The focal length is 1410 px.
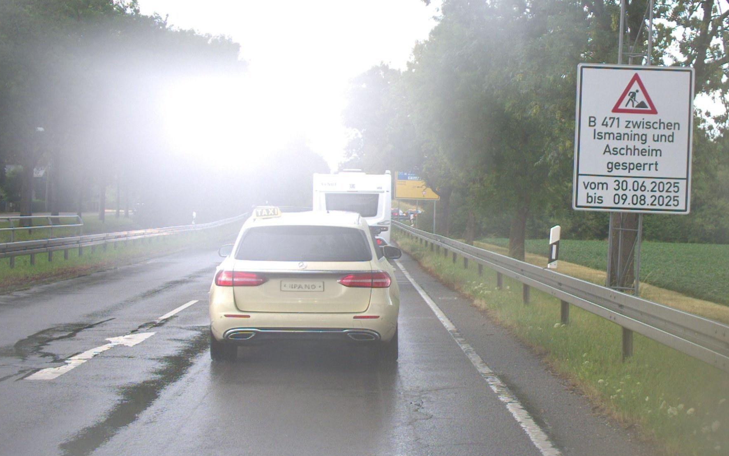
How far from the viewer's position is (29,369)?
1322 centimetres

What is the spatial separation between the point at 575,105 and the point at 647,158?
2.76 m

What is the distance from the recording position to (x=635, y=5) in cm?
2932

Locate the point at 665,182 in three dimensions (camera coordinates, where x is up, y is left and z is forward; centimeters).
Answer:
(77, -513, 2397)

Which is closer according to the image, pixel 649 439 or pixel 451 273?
pixel 649 439

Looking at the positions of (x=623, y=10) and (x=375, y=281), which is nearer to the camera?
(x=375, y=281)

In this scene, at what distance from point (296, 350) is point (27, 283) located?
15639mm

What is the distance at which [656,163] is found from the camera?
2400 cm

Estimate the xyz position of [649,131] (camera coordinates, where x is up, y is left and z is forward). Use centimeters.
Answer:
(164, -487, 2400)

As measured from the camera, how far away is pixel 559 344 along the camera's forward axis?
14.6 metres

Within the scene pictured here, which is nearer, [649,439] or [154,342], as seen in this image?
[649,439]

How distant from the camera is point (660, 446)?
905 centimetres

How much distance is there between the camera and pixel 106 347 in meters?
15.3

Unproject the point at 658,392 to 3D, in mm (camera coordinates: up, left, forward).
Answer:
(-1282, -2312, 11038)

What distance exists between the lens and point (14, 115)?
189 ft

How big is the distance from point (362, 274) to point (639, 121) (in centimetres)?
1234

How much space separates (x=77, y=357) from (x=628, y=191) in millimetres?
12221

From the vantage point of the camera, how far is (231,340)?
12.9m

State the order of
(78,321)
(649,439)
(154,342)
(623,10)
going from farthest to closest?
(623,10) > (78,321) > (154,342) > (649,439)

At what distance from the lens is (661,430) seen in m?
9.36

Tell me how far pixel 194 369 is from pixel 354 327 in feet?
5.06

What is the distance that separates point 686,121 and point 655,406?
14.8m

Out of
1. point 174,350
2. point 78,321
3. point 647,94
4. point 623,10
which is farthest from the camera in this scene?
point 623,10
